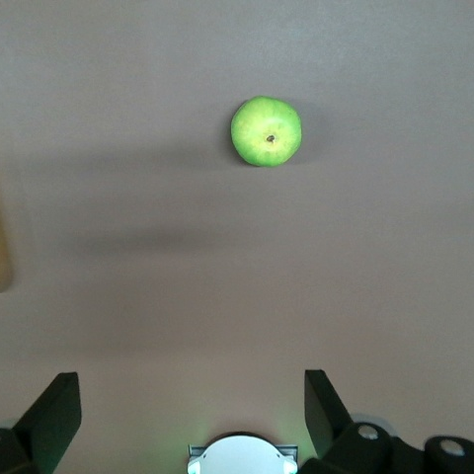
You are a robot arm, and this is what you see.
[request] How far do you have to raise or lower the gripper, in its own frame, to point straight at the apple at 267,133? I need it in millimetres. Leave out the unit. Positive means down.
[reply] -140
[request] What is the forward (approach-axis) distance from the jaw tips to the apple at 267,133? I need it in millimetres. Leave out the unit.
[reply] 250
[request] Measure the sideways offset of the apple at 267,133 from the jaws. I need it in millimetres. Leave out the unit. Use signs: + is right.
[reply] +64
